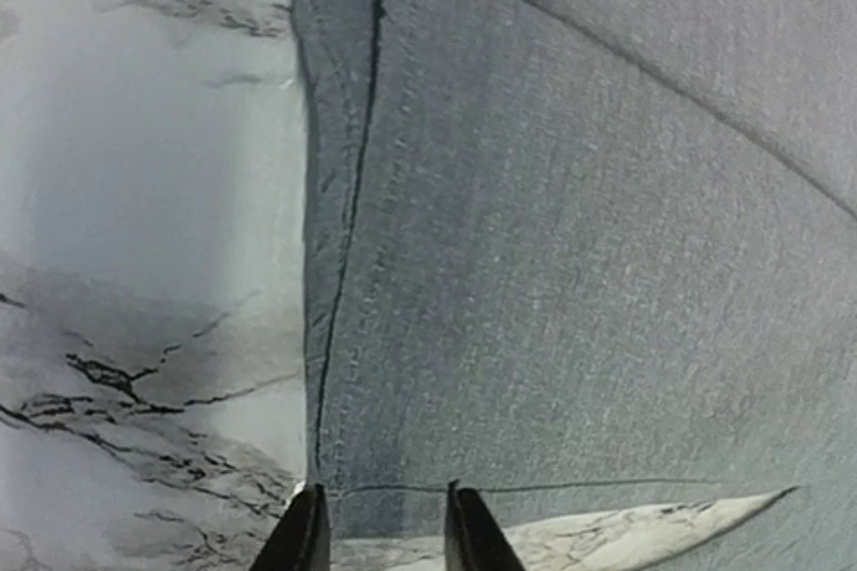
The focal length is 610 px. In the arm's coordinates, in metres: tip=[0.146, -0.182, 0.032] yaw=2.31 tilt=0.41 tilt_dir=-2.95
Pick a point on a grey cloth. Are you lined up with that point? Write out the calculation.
Grey cloth: at (620, 9)
Spot straight below the gripper: (361, 453)
Gap right in the image ≈ 0.059 m
Gap up in the image ≈ 0.091 m
Image right, in the arm's axes = (cos(yaw), sin(yaw)) = (cos(2.31), sin(2.31)) = (-0.674, 0.739)
Image up, in the arm's axes = (-sin(yaw), cos(yaw)) = (-0.739, -0.674)
Move = gap right × image right + gap up × image up = 0.059 × (-0.674, 0.739) + 0.091 × (-0.739, -0.674) = (-0.107, -0.018) m
Goal = tip + move = (0.146, -0.182) + (-0.107, -0.018) = (0.039, -0.200) m
Length of the move = √((-0.107)² + (-0.018)²) = 0.109 m
Lined up (within 0.02 m)? 0.109 ≥ 0.02, so no
